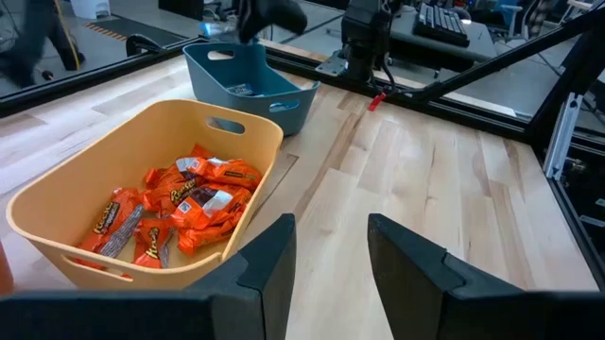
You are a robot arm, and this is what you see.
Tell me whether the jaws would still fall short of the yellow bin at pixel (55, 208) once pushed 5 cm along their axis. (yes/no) yes
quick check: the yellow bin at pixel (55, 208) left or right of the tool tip left
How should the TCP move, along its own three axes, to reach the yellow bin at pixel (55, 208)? 19.6 cm left, 4.6 cm down, 10.5 cm forward
